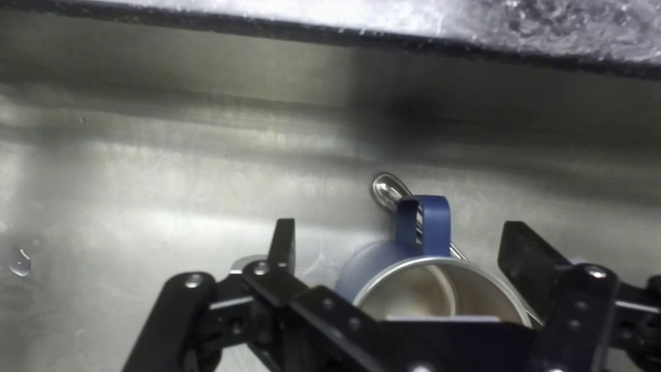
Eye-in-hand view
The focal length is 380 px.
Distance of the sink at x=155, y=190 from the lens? 265 millimeters
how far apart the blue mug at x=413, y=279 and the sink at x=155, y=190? 191 millimeters
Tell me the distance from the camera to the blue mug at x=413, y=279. 263 millimeters
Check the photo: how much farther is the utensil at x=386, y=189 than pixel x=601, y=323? 178 millimeters
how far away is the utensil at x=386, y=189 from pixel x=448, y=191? 46 millimeters
